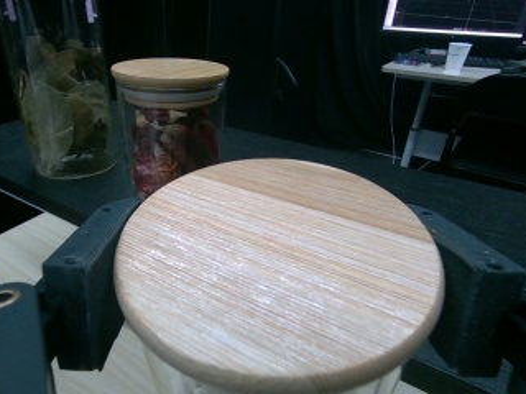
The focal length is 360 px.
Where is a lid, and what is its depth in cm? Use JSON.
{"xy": [278, 263], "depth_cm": 6.0}
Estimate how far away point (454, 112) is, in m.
1.734
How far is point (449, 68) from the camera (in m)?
1.386
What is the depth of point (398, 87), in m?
1.927
